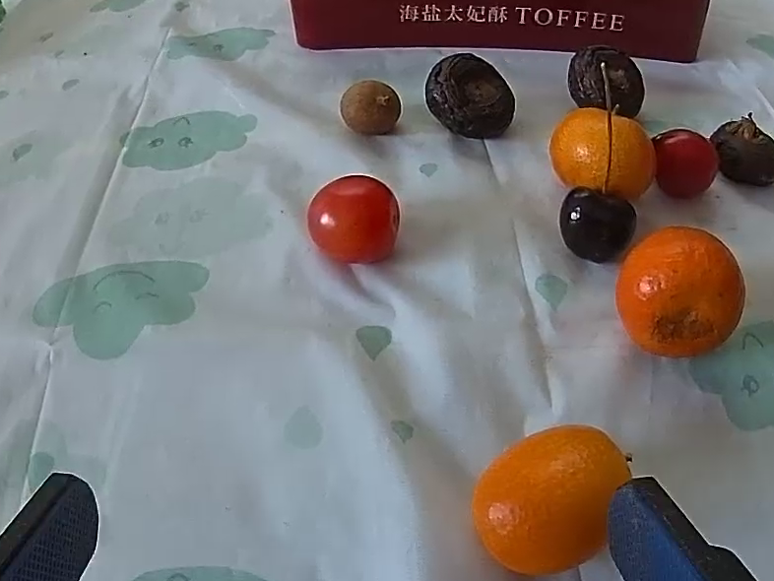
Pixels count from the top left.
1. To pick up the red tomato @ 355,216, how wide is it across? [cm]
3.1 cm.
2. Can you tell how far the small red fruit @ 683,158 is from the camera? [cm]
21.0 cm.
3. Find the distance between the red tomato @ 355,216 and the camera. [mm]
197 mm.
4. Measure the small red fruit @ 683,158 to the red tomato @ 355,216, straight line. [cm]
13.4 cm.
